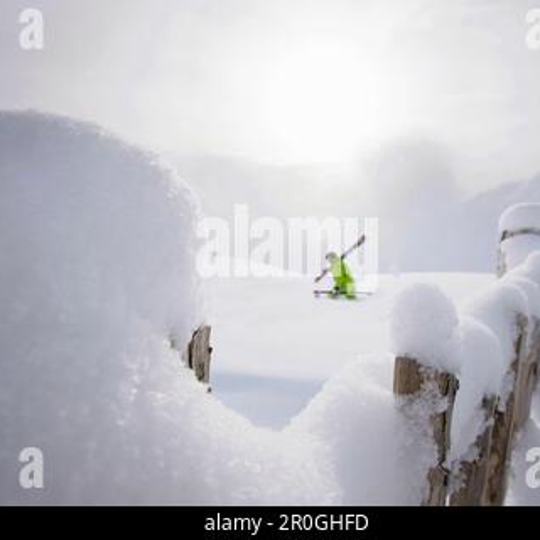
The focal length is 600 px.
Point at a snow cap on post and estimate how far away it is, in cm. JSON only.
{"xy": [426, 326], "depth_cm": 103.2}
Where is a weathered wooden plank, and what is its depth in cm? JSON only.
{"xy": [505, 429], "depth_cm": 174.3}
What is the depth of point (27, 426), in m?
0.717
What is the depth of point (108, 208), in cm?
85.3
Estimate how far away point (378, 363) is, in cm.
113.0
